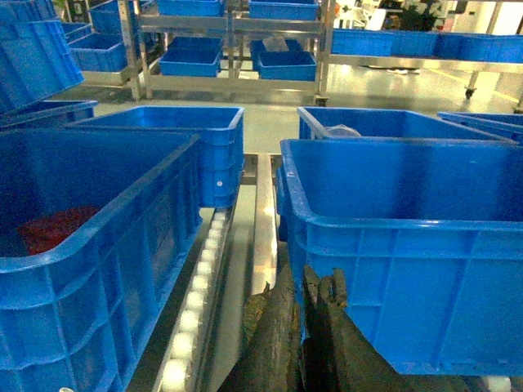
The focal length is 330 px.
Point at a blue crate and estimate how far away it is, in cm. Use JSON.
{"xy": [29, 45], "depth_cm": 78.1}
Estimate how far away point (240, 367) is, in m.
0.064
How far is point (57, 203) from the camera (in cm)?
62.3
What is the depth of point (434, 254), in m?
0.264
